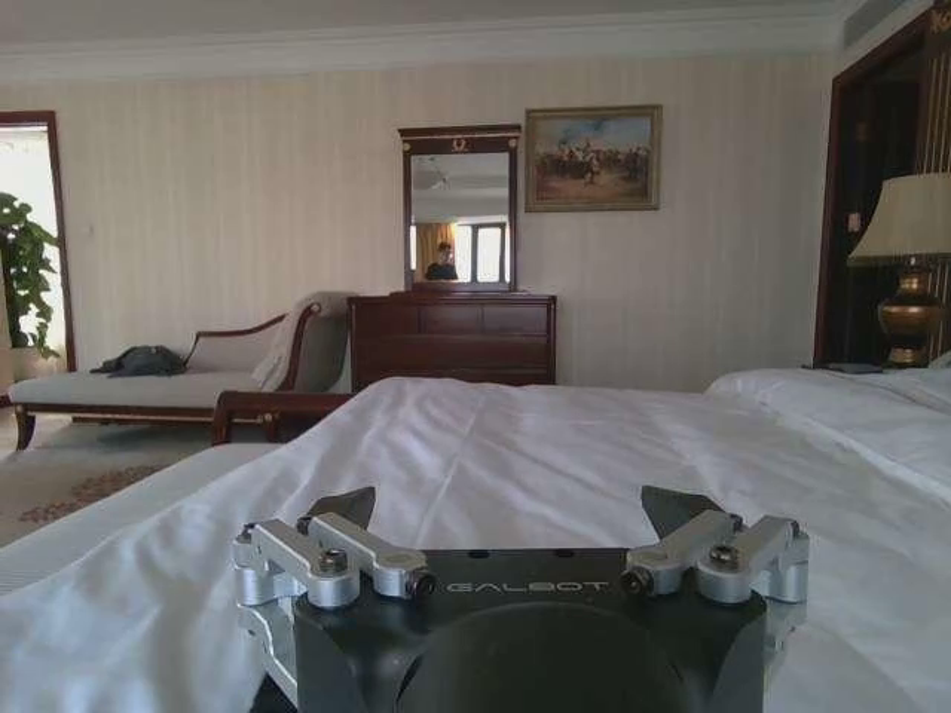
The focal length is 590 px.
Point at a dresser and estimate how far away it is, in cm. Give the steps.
Location: (453, 340)
Edges: (349, 338), (554, 332)
Size in pixels = √((554 - 349)² + (338 - 332)²) = 205 px
Actual size ≈ 113.3 cm
Depth = focal length · actual size / size in pixels = 590 · 113.3 / 205 = 326.1 cm
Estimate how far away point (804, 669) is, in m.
0.45
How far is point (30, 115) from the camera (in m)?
3.78
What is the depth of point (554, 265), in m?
3.57
